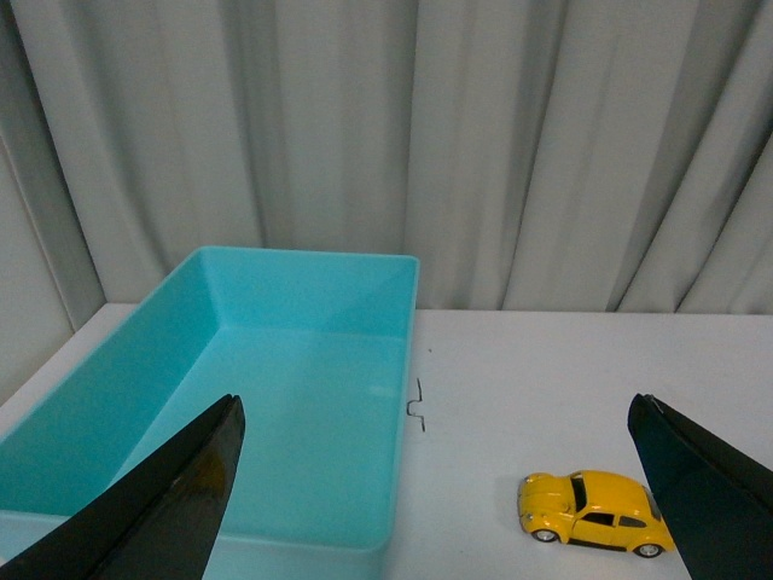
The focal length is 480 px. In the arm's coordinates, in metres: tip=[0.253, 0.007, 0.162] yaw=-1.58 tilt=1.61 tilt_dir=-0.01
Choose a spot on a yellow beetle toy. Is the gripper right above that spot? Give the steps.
Yellow beetle toy: at (596, 512)
Spot straight below the gripper: below the image
Offset right in the image ≈ 0.138 m
Offset up in the image ≈ 0.139 m
Image right, in the arm's axes = (cos(yaw), sin(yaw)) = (cos(-1.58), sin(-1.58)) = (-0.009, -1.000)
Image up, in the arm's axes = (-sin(yaw), cos(yaw)) = (1.000, -0.009)
Move = offset right × image right + offset up × image up = 0.138 × (-0.009, -1.000) + 0.139 × (1.000, -0.009) = (0.138, -0.139) m
New position = tip + move = (0.253, 0.007) + (0.138, -0.139) = (0.391, -0.132) m
Length of the move = √(0.138² + (-0.139)²) = 0.196 m
Lined up (within 0.02 m)? 0.196 ≥ 0.02, so no
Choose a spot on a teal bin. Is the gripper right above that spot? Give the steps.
Teal bin: at (303, 251)
Spot straight below the gripper: below the image
Offset right in the image ≈ -0.093 m
Offset up in the image ≈ 0.391 m
Image right, in the arm's axes = (cos(yaw), sin(yaw)) = (cos(-1.58), sin(-1.58)) = (-0.009, -1.000)
Image up, in the arm's axes = (-sin(yaw), cos(yaw)) = (1.000, -0.009)
Move = offset right × image right + offset up × image up = -0.093 × (-0.009, -1.000) + 0.391 × (1.000, -0.009) = (0.392, 0.089) m
New position = tip + move = (0.253, 0.007) + (0.392, 0.089) = (0.645, 0.096) m
Length of the move = √(0.392² + 0.089²) = 0.402 m
Lined up (within 0.02 m)? 0.402 ≥ 0.02, so no
